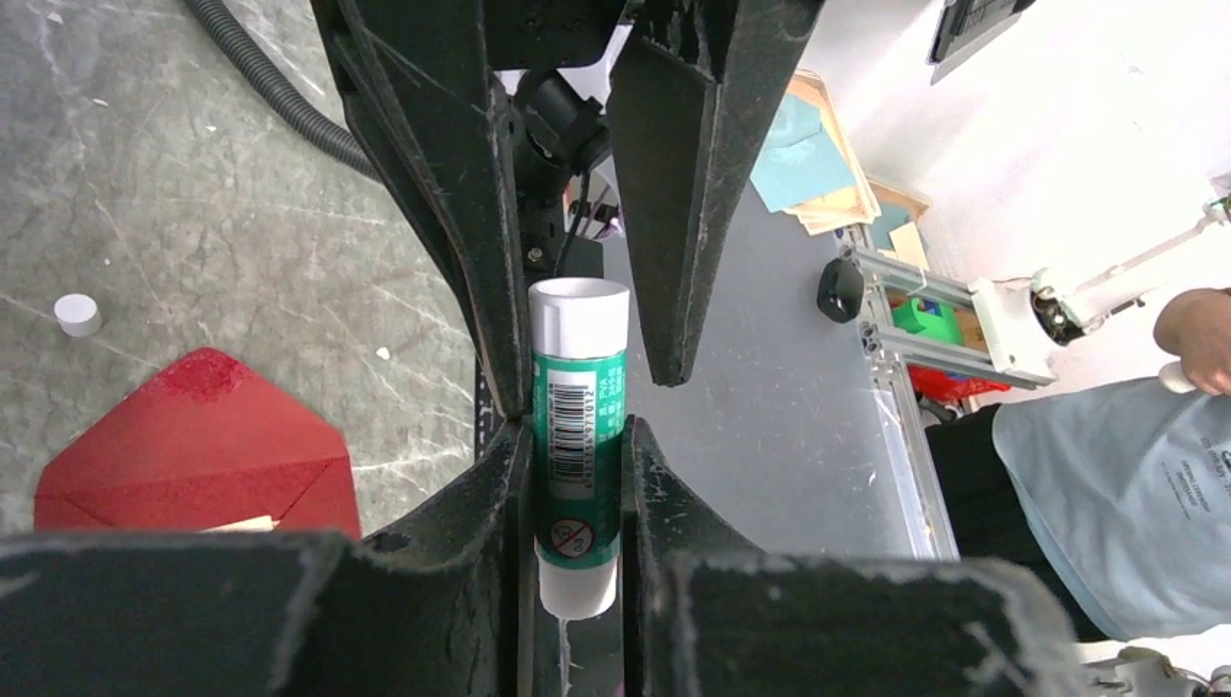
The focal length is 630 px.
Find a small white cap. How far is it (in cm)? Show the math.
Pixel: (578, 305)
Edges: (532, 318), (627, 318)
Apparent size = 627 - 532 = 95 px
Real size ≈ 1.8 cm
Depth = focal length * real size / apparent size = 630 * 1.8 / 95 = 11.9 cm
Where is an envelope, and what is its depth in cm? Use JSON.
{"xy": [211, 453], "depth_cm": 39.2}
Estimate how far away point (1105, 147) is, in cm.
148.4
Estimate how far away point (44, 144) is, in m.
0.416
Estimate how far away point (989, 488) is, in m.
0.927
